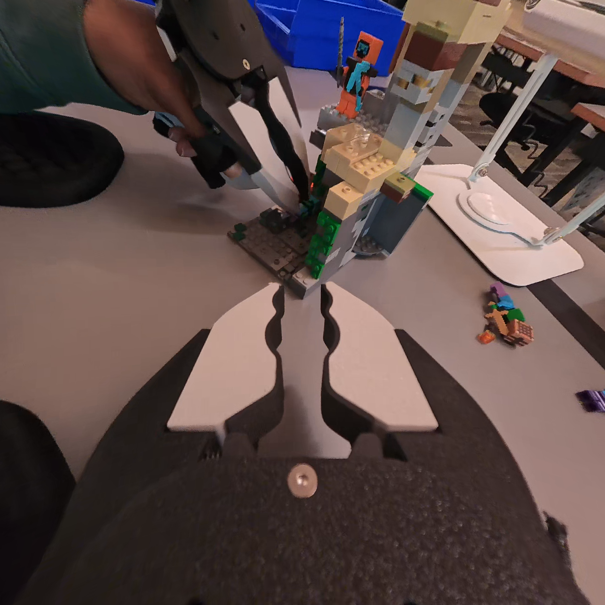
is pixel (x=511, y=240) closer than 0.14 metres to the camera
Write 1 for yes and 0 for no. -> 0
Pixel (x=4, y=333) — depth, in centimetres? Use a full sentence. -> The depth of pixel (x=4, y=333) is 15.6 centimetres.
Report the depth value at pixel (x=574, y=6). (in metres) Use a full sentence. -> From the lens, pixel (x=574, y=6) is about 0.216 metres away.
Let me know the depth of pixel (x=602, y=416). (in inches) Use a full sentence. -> Looking through the camera, pixel (x=602, y=416) is about 8.0 inches away.
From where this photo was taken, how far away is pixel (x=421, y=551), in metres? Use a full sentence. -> Looking through the camera, pixel (x=421, y=551) is about 0.041 metres away.
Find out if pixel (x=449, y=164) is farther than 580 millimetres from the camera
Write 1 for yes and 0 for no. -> 0
